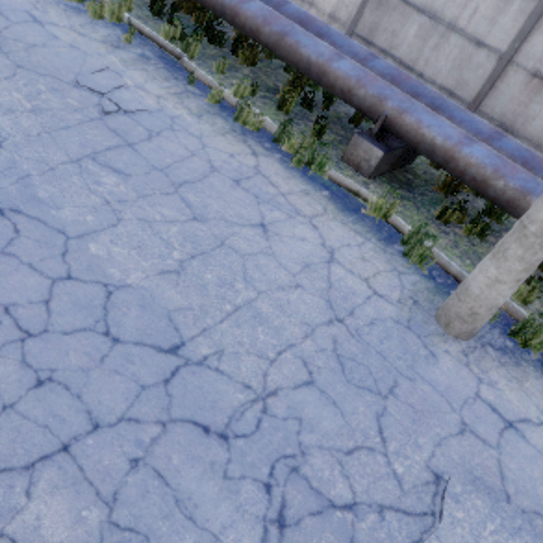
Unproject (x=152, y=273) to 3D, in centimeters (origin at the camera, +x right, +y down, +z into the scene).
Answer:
(-127, 2, 607)

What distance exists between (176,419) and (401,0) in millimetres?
9695

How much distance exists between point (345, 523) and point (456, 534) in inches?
38.2

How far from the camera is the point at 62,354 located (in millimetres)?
4841

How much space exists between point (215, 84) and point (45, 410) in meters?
7.01

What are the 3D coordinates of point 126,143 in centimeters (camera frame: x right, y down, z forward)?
(-197, -171, 772)

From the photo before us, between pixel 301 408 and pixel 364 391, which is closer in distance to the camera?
pixel 301 408

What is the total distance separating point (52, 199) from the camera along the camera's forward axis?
20.5ft

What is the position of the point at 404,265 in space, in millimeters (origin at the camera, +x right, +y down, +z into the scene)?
(1655, -74, 8195)

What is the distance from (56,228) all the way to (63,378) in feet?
6.31

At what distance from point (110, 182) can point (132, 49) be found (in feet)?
13.8

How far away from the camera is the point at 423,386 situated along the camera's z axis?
6.56 m

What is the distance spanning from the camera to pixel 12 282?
5164 millimetres

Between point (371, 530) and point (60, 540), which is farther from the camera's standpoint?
point (371, 530)

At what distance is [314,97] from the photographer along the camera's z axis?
430 inches

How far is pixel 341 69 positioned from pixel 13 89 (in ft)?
16.3

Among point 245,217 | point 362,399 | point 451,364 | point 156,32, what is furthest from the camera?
point 156,32

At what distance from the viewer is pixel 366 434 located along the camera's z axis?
570cm

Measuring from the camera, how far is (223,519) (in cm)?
443

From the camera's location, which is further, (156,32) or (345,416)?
(156,32)

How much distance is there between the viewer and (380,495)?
526 cm

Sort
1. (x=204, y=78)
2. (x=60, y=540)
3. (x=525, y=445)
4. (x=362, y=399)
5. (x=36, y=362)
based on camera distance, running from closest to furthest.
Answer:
(x=60, y=540) → (x=36, y=362) → (x=362, y=399) → (x=525, y=445) → (x=204, y=78)

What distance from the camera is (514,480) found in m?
6.09
